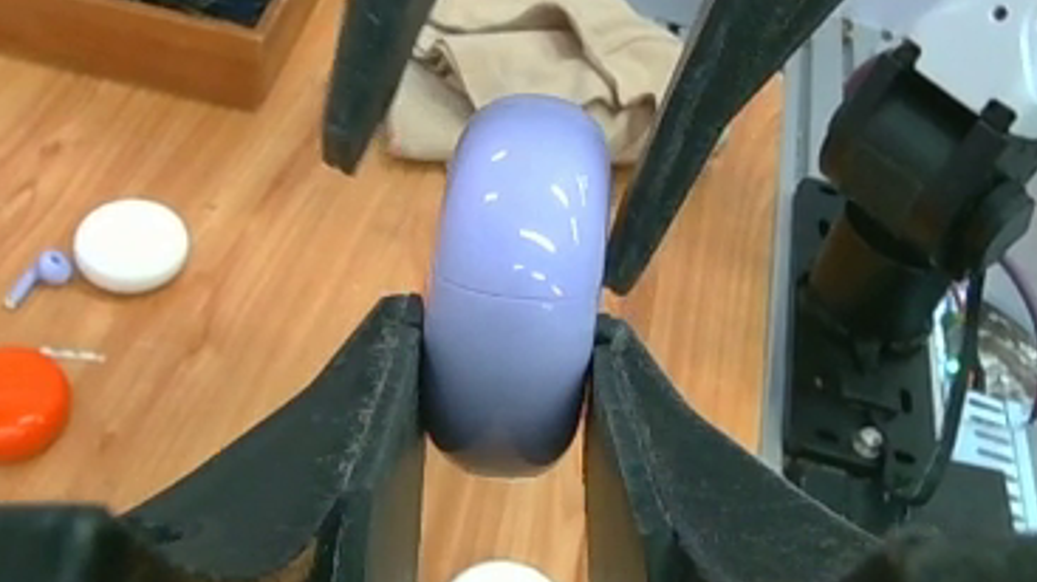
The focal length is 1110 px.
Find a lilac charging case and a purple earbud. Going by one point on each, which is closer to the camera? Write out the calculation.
Lilac charging case: at (521, 241), depth ≈ 12.5 cm
Purple earbud: at (49, 269), depth ≈ 48.4 cm
Depths: 12.5 < 48.4
Closer to the camera: lilac charging case
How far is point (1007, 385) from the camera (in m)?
0.547
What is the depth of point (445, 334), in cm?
12.4
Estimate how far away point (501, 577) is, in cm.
40.2
